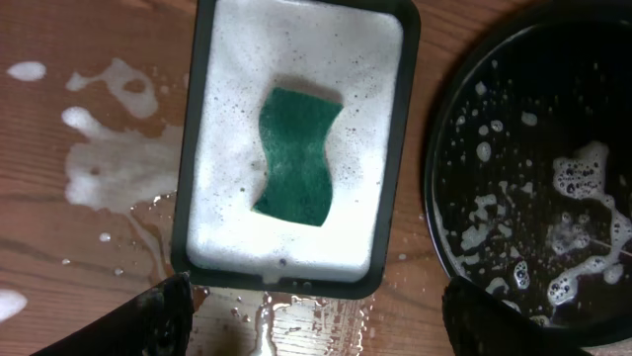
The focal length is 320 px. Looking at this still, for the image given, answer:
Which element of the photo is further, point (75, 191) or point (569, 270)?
point (569, 270)

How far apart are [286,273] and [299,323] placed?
62 mm

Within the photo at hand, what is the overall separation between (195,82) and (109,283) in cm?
20.8

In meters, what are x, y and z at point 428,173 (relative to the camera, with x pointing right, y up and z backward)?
(0.108, 0.005, -0.317)

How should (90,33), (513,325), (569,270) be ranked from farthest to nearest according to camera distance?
(569,270), (90,33), (513,325)

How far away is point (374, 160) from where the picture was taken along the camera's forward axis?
30.9 cm

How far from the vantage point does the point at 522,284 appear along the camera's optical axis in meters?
0.34

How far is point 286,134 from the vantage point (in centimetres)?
28.9

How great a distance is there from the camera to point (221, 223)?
296 millimetres

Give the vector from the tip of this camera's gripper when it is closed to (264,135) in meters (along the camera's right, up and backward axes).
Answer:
(-0.048, 0.072, -0.195)

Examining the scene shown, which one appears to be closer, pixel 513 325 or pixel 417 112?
pixel 513 325

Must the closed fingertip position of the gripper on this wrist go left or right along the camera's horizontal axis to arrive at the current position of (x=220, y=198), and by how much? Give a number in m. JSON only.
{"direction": "left", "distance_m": 0.089}

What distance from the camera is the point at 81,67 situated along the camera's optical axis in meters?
0.29

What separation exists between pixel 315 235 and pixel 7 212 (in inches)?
11.12

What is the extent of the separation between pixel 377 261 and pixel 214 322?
6.78 inches

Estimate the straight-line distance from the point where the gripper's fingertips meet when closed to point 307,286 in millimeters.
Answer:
217

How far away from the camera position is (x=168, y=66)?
29.3 cm

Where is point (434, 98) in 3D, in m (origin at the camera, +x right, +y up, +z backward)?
(0.117, 0.081, -0.323)

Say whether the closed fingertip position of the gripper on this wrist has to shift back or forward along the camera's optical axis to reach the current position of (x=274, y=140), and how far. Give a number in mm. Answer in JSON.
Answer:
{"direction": "forward", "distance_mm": 194}

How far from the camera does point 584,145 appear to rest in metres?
0.33

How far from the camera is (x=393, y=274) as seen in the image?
331 mm

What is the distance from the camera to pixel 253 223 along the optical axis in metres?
0.30

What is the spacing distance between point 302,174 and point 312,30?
0.13 metres

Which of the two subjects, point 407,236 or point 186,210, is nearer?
point 186,210

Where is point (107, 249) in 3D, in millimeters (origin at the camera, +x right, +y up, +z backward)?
(-200, -67, -301)

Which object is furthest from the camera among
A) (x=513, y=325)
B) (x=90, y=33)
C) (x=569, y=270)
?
(x=569, y=270)

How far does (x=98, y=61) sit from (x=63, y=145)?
0.272ft
